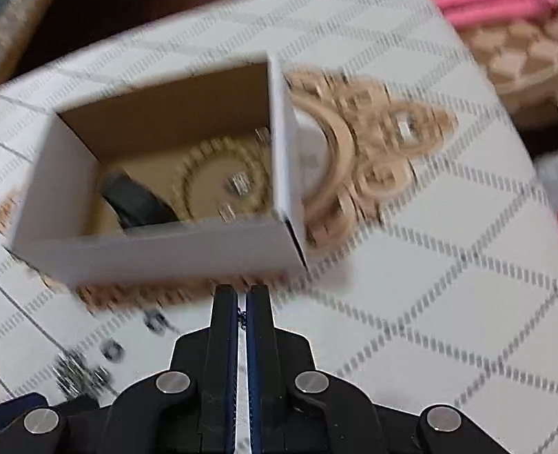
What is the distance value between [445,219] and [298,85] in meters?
0.162

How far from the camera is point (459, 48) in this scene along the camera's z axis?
316 mm

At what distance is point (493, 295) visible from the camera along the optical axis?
0.224 meters

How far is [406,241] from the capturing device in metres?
0.253

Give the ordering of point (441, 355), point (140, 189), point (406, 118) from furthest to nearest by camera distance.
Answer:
point (406, 118) → point (140, 189) → point (441, 355)

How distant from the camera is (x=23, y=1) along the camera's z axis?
2.244ft

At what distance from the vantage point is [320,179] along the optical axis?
28.7 cm

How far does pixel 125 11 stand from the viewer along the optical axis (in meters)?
1.329

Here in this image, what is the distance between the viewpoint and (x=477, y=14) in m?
0.614

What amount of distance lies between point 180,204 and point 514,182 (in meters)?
0.234

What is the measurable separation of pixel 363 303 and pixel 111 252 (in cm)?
14.7

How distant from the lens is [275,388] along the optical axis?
83mm

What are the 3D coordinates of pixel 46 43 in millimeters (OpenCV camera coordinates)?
(-899, -703, 1363)

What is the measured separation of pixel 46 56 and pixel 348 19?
1.391m

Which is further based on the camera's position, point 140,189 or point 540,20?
point 540,20

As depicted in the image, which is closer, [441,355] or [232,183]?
[441,355]

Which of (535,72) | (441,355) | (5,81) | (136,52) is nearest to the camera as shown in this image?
(441,355)

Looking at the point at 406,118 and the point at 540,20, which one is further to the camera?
the point at 540,20

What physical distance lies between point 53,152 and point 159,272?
12.7 centimetres

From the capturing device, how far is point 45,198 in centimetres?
26.9

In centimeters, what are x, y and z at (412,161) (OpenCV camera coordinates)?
(9.1, -4.3, 27.8)

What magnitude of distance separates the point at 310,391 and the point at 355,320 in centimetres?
16.4

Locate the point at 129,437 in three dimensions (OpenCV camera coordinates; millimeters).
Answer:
(-25, 37, 64)
